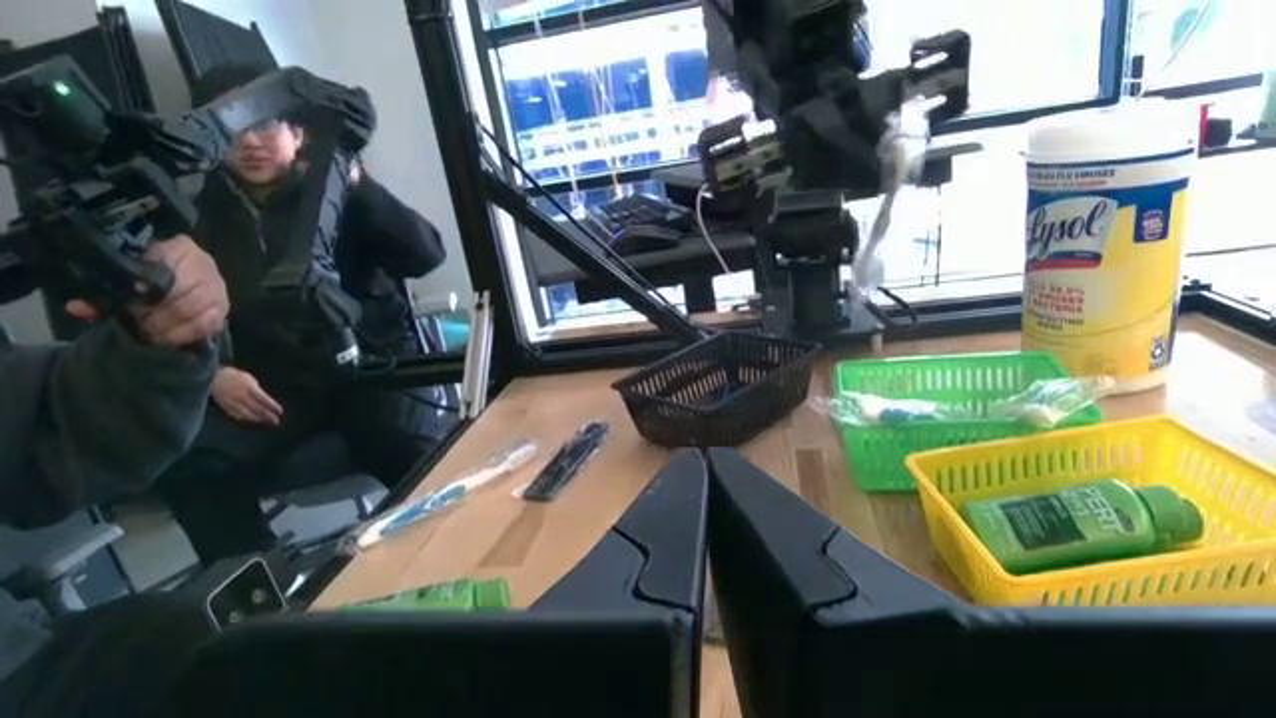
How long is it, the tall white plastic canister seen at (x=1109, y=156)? Roughly 196 millimetres at its longest.
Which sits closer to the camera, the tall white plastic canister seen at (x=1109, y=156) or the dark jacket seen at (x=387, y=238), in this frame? The tall white plastic canister, it seems.
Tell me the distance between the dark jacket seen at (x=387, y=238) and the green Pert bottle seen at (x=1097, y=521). Straight line: 892 millimetres.
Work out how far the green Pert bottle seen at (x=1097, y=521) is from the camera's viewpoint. Estimated at 307 millimetres.
